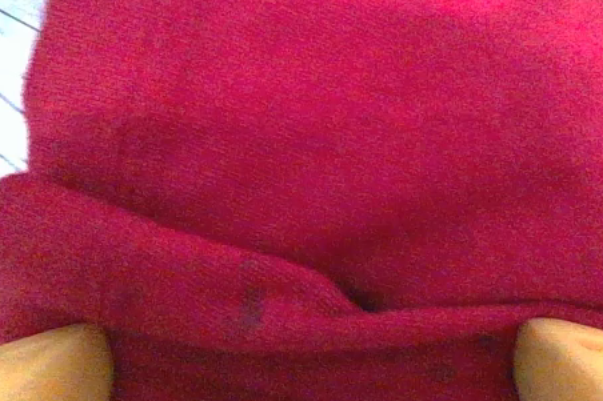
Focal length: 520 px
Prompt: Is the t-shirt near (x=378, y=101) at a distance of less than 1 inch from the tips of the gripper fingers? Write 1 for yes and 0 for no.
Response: 0

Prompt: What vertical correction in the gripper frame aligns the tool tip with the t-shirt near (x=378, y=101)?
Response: 3.9 cm up

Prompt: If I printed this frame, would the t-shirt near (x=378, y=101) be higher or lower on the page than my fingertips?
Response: higher

